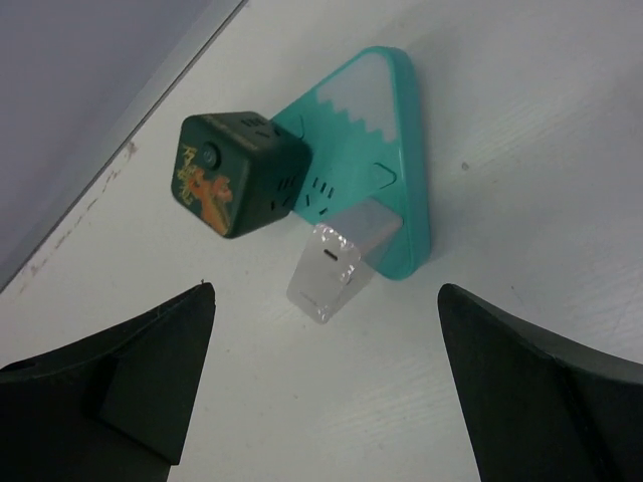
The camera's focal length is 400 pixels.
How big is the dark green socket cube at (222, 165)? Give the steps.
True size ≈ 7.6 cm
Opposite edges: (179, 144), (295, 202)
Size in the image = √((295 − 179)² + (202 − 144)²) = 130 px
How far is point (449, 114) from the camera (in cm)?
24.8
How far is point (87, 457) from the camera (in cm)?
7.1
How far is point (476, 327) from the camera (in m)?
0.113
